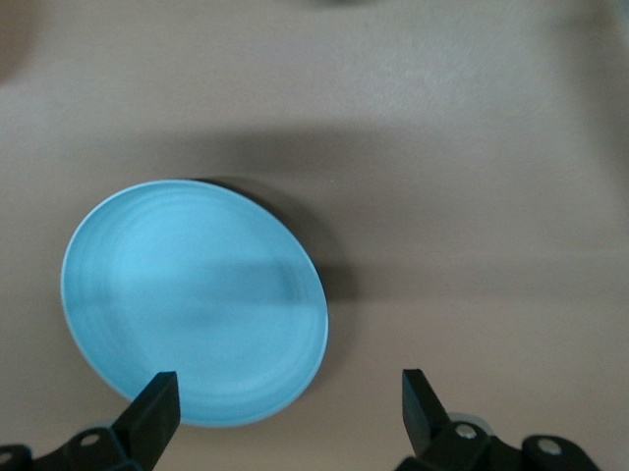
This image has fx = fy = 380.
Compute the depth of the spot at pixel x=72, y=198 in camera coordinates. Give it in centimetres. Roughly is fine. It's roughly 29 cm from the lens.
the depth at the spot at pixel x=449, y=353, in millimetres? Looks like 291 mm.
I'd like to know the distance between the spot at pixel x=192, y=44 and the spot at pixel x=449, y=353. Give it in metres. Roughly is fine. Roughly 0.29 m in a straight line.
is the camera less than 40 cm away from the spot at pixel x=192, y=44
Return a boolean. True
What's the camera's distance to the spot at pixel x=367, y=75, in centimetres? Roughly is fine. I'd say 24 cm.
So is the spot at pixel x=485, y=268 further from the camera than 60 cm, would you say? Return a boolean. False
